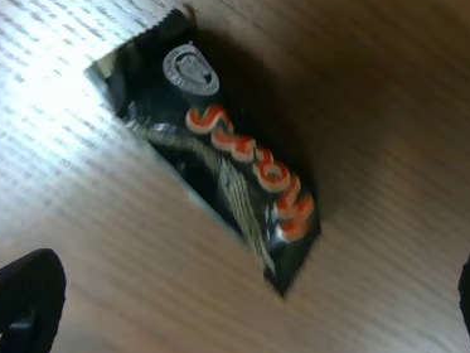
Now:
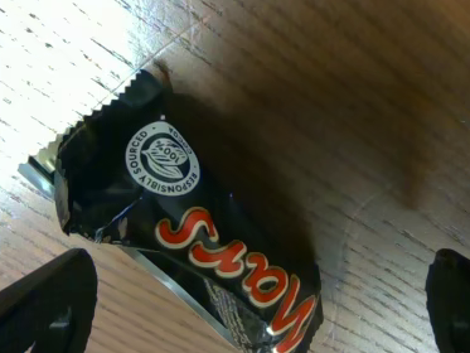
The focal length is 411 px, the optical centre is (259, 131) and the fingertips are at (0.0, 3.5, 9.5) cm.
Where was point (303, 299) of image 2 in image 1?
[302, 196]
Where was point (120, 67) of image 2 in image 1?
[156, 9]
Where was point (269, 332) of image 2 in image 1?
[274, 214]
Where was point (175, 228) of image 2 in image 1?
[201, 115]
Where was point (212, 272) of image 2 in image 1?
[229, 155]
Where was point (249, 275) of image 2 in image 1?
[258, 163]
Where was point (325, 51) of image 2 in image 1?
out of view
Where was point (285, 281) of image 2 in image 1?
[287, 176]
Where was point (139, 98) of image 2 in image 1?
[171, 29]
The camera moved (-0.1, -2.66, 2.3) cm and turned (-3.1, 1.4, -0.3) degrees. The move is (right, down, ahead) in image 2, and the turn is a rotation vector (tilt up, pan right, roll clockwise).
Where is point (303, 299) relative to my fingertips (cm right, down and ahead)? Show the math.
Match in image 1: (302, 196)
Lens distortion: small
Corrected for the turn = (302, 196) rotated by (3.1, -1.4, 0.3) degrees = (291, 173)
Disparity in y = 173 - 299 = -126 px
Pixels from centre = 173 - 131 = 42 px
Depth = (focal length * move down - pixels from centre * move ahead) / disparity = (411 * (-2.66) - 42 * 2.3) / (-126) = (-1093.26 - 96.6) / (-126) = -1189.86 / (-126) = 9.4 cm
Right of the camera = (x - centre x) * depth / focal length = (303 - 259) * 9.4 / 411 = 1.0 cm
Down from the camera = (y - centre y) * depth / focal length = (299 - 131) * 9.4 / 411 = 3.8 cm
From the fingertips = (right, down, depth) - fingertips = (1.0, 3.8, 9.4) - (0.0, 3.5, 9.5) = (1.0, 0.3, -0.1) cm
Between the fingers? yes
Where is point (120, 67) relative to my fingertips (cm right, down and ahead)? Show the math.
Match in image 1: (156, 9)
Lens distortion: small
Corrected for the turn = (156, 9) rotated by (3.1, -1.4, 0.3) degrees = (144, -17)
Disparity in y = -17 - 67 = -84 px
Pixels from centre = -17 - 131 = -148 px
Depth = (focal length * move down - pixels from centre * move ahead) / disparity = (411 * (-2.66) - (-148) * 2.3) / (-84) = (-1093.26 - (-340.4)) / (-84) = -752.86 / (-84) = 9.0 cm
Right of the camera = (x - centre x) * depth / focal length = (120 - 259) * 9.0 / 411 = -3.0 cm
Down from the camera = (y - centre y) * depth / focal length = (67 - 131) * 9.0 / 411 = -1.4 cm
From the fingertips = (right, down, depth) - fingertips = (-3.0, -1.4, 9.0) - (0.0, 3.5, 9.5) = (-3.0, -4.9, -0.5) cm
Between the fingers? no
